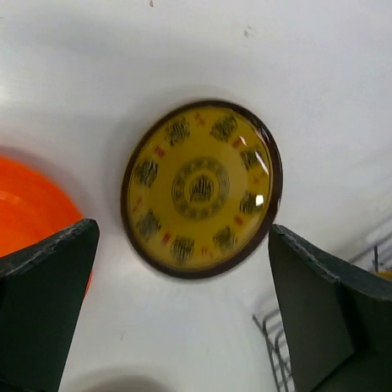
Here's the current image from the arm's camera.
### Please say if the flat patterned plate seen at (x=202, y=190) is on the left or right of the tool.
Right

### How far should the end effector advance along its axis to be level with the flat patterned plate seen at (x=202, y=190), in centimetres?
9.8 centimetres

